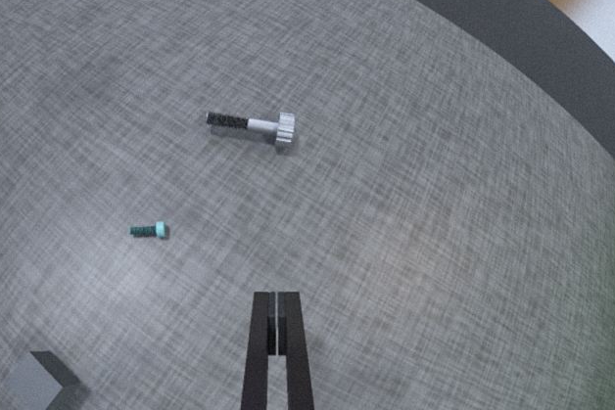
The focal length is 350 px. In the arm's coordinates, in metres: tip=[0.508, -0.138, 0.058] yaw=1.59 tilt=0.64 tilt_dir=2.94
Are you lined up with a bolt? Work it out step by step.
Bolt: pixel (150, 229)
Where the gripper would land if lowered vertically: (252, 321)
Gap right in the picture ≈ -0.063 m
Gap up in the picture ≈ 0.051 m
Picture right, in the arm's axes = (cos(yaw), sin(yaw)) = (cos(1.59), sin(1.59)) = (-0.019, 1.000)
Picture up, in the arm's axes = (-sin(yaw), cos(yaw)) = (-1.000, -0.019)
Move = gap right × picture right + gap up × picture up = -0.063 × (-0.019, 1.000) + 0.051 × (-1.000, -0.019) = (-0.050, -0.064) m
New position = tip + move = (0.508, -0.138) + (-0.050, -0.064) = (0.458, -0.202) m
Distance to move = √((-0.050)² + (-0.064)²) = 0.081 m
Lined up (within 0.02 m)? 0.081 ≥ 0.02, so no
